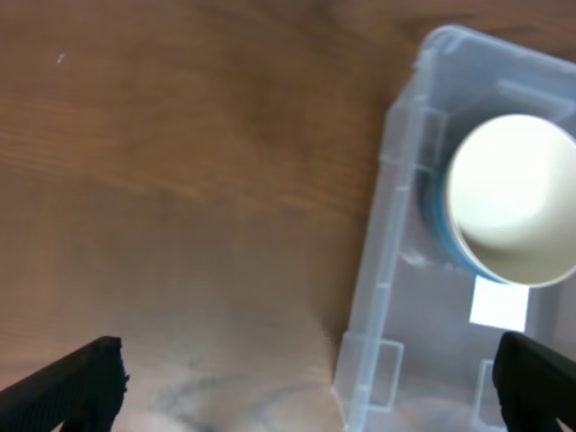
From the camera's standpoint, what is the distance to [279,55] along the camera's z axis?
460 millimetres

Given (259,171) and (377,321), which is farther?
(259,171)

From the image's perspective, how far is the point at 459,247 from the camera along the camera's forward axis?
0.367 m

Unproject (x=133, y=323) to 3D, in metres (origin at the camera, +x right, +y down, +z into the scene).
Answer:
(-0.161, 0.112, 0.410)

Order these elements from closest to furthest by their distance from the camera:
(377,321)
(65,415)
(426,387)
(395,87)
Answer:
1. (65,415)
2. (377,321)
3. (426,387)
4. (395,87)

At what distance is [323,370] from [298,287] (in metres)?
0.097

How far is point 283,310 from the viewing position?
43.4 cm

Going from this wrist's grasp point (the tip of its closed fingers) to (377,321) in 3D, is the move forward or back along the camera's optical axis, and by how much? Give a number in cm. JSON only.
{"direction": "forward", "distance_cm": 21.5}

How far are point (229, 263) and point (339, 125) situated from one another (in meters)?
0.205

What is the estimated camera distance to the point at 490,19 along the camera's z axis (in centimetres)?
50.9

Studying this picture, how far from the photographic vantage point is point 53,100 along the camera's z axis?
0.418 metres

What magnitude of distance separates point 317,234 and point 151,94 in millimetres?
242

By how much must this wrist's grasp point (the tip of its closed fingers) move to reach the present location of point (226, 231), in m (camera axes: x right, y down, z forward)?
(-0.070, -0.017, 0.337)

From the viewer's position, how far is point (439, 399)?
447 mm

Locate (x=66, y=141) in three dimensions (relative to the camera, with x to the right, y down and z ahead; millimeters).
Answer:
(-234, -79, 416)

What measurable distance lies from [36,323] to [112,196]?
0.147 meters

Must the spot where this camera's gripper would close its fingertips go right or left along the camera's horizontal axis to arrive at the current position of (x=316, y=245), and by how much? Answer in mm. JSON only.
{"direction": "right", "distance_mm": 31}

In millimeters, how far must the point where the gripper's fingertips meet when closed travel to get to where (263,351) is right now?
351

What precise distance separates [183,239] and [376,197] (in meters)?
0.218

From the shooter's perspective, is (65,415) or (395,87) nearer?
(65,415)

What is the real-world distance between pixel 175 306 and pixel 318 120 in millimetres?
264

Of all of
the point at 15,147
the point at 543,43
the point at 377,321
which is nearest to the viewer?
the point at 377,321

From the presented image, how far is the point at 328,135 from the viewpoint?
1.509ft

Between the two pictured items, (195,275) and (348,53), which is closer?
(195,275)

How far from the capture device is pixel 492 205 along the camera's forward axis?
43.2cm

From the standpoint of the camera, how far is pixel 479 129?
1.211ft

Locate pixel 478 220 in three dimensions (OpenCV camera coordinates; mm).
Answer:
(215, 5, 433)
